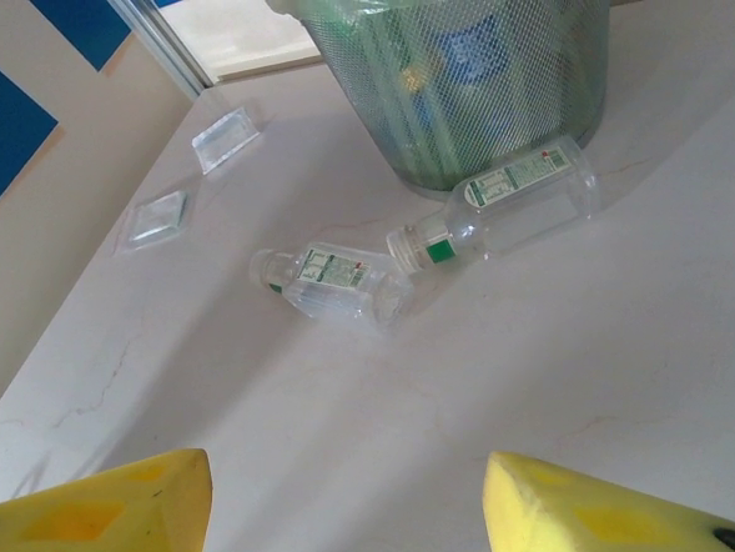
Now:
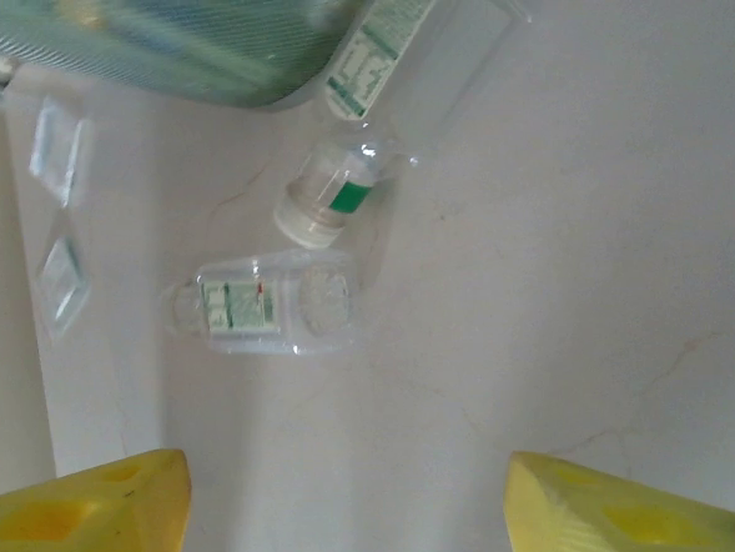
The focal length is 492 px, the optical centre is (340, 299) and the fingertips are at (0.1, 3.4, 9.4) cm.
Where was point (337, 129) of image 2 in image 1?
[462, 208]
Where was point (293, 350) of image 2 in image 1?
[355, 312]
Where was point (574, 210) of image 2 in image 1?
[565, 322]
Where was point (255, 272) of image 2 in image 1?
[359, 256]
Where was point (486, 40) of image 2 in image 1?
[559, 217]
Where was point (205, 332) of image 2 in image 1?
[290, 280]
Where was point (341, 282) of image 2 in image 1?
[397, 303]
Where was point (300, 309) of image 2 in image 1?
[374, 292]
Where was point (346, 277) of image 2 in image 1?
[402, 302]
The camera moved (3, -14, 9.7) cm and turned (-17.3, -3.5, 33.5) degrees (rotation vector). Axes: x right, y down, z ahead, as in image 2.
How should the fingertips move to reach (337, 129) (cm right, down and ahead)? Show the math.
In image 1: (462, 208)
Lens distortion: small
With the camera's turn undone = (462, 208) rotated by (17.3, 3.5, -33.5) degrees = (383, -27)
Shift in y = -27 - 129 = -156 px
Pixels from centre = -27 - 299 = -326 px
Depth = (focal length * move down - pixels from centre * move ahead) / shift = (492 * (-14) - (-326) * 9.7) / (-156) = (-6888 - (-3162.2)) / (-156) = -3725.8 / (-156) = 23.9 cm
Right of the camera = (x - centre x) * depth / focal length = (337 - 340) * 23.9 / 492 = -0.1 cm
Down from the camera = (y - centre y) * depth / focal length = (129 - 299) * 23.9 / 492 = -8.3 cm
From the fingertips = (right, down, depth) - fingertips = (-0.1, -8.3, 23.9) - (0.1, 3.4, 9.4) = (-0.2, -11.7, 14.5) cm
Would the fingertips close on that exact spot? no
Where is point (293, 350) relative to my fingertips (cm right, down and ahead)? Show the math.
In image 1: (355, 312)
Lens distortion: small
With the camera's turn undone = (355, 312) rotated by (17.3, 3.5, -33.5) degrees = (346, 148)
Shift in y = 148 - 350 = -202 px
Pixels from centre = 148 - 299 = -151 px
Depth = (focal length * move down - pixels from centre * move ahead) / shift = (492 * (-14) - (-151) * 9.7) / (-202) = (-6888 - (-1464.7)) / (-202) = -5423.3 / (-202) = 26.8 cm
Right of the camera = (x - centre x) * depth / focal length = (293 - 340) * 26.8 / 492 = -2.6 cm
Down from the camera = (y - centre y) * depth / focal length = (350 - 299) * 26.8 / 492 = 2.8 cm
From the fingertips = (right, down, depth) - fingertips = (-2.6, 2.8, 26.8) - (0.1, 3.4, 9.4) = (-2.7, -0.6, 17.4) cm
Would the fingertips close on that exact spot? no
